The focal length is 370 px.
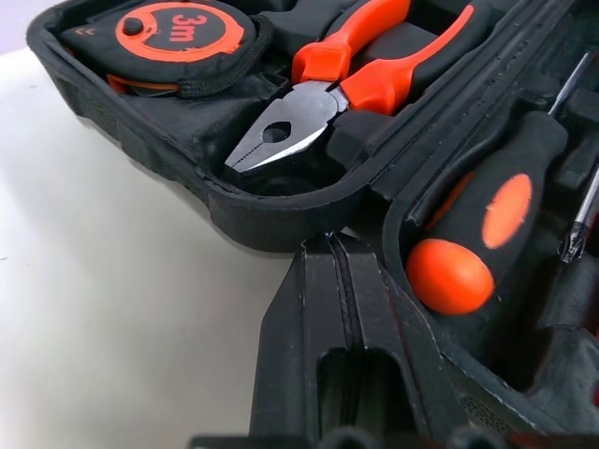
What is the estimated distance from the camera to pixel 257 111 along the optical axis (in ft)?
0.39

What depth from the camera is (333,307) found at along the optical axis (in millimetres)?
65

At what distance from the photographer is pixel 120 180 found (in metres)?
0.12

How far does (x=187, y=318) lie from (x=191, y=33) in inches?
3.76

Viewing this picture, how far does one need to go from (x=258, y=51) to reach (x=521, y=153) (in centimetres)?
9.0

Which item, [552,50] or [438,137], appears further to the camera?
[552,50]

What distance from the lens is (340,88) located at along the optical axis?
0.12 meters

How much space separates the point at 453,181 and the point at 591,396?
0.192 ft

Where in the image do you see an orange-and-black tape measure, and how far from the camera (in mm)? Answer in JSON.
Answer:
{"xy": [182, 32], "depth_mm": 126}

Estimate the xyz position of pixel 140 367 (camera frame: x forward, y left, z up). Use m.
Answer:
(0.095, 0.040, -0.036)

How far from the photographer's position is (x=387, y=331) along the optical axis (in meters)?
0.06

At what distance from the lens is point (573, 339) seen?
8.6 centimetres

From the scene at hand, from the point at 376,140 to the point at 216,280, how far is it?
60 millimetres

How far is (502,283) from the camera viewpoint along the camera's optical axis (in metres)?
0.10

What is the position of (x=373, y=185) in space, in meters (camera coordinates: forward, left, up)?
(0.090, -0.019, 0.010)

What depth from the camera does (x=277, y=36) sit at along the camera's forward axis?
0.13 m

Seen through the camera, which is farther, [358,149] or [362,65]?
[362,65]
